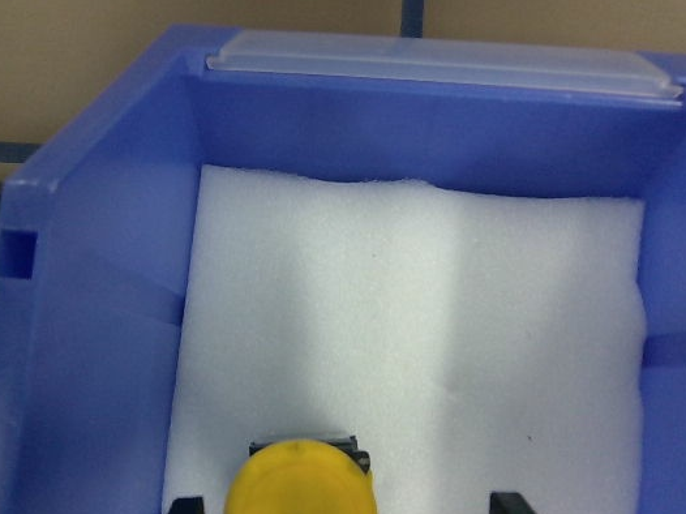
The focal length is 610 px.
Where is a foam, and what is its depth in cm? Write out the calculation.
Position in the image: (461, 330)
Opposite edges: (176, 387), (640, 421)
Span in pixels = √((640 - 176)² + (421 - 387)²) = 465 px
True span ≈ 17.1 cm
Depth = focal length · true span / span in pixels = 610 · 17.1 / 465 = 22.4 cm
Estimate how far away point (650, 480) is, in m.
0.21
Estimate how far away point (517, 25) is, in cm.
27.3
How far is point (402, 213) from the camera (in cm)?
23.3
